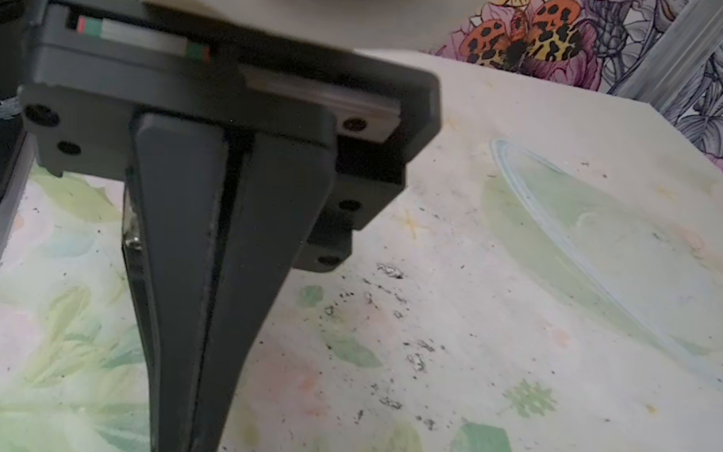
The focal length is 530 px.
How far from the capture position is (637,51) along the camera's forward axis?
853mm

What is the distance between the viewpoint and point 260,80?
126 mm

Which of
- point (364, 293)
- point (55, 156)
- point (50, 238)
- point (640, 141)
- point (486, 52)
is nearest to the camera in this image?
point (55, 156)

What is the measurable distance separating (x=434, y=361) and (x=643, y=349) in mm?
171

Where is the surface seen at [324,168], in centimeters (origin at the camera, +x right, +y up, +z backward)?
(-0.9, 1.2, -12.4)

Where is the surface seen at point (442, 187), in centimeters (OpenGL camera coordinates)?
(5.9, 2.7, -48.6)

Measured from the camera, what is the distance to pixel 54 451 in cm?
19.6

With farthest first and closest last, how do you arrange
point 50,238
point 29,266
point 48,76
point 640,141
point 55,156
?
point 640,141 → point 50,238 → point 29,266 → point 55,156 → point 48,76

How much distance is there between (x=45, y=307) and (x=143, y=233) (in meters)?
0.183

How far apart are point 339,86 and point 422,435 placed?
208 mm

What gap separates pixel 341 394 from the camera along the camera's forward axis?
0.288 metres

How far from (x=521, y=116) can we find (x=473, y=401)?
401mm

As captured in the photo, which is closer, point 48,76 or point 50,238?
point 48,76

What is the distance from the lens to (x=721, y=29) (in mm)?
827

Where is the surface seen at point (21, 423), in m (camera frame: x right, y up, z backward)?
(-0.146, -0.080, -0.198)

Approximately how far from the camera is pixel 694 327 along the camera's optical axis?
47.8 cm

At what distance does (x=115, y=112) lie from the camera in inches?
4.32

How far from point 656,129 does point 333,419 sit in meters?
0.635

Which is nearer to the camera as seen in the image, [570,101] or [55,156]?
[55,156]

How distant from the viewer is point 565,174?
0.592m

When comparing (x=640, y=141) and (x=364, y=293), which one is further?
(x=640, y=141)

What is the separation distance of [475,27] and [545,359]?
492 mm

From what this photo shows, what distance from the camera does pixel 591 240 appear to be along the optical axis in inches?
20.29
